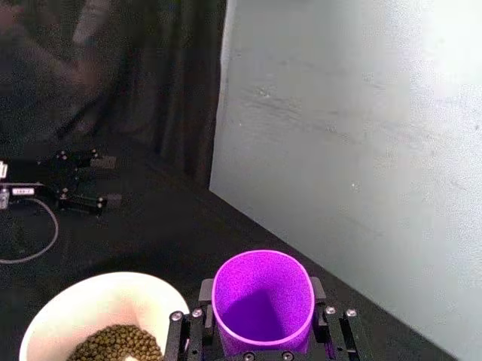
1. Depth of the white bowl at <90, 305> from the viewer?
299 mm
